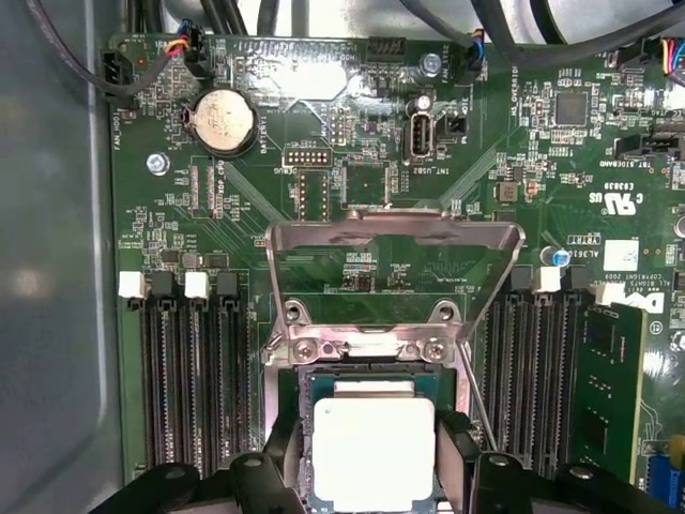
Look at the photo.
Prompt: What's the distance from my viewpoint to pixel (164, 374) in metres? Use a full sentence.
Response: Pixel (164, 374) lies at roughly 0.153 metres from the camera.

Prompt: What's the distance from my viewpoint to pixel (339, 109) in metres? Use a full sentence.
Response: Pixel (339, 109) lies at roughly 0.150 metres from the camera.

Prompt: What's the distance from my viewpoint to pixel (583, 388) in metres? Use a full sentence.
Response: Pixel (583, 388) lies at roughly 0.152 metres from the camera.

Prompt: What's the distance from my viewpoint to pixel (651, 166) in metres? Use a full sentence.
Response: Pixel (651, 166) lies at roughly 0.157 metres from the camera.

Prompt: What's the distance from my viewpoint to pixel (340, 343) in metres? Use a full sentence.
Response: Pixel (340, 343) lies at roughly 0.152 metres from the camera.

Prompt: What's the distance from my viewpoint to pixel (131, 189) in metres? Use a full sentence.
Response: Pixel (131, 189) lies at roughly 0.149 metres from the camera.

